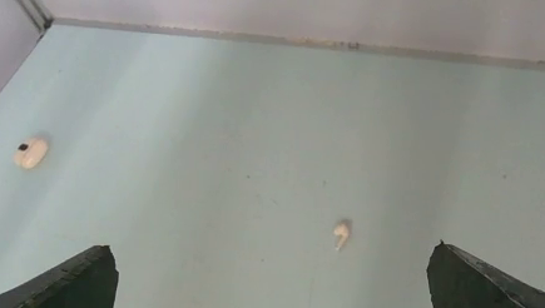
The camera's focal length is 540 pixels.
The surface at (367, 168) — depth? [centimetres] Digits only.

69.1

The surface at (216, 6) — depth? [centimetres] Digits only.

88.5

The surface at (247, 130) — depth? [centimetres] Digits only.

77.3

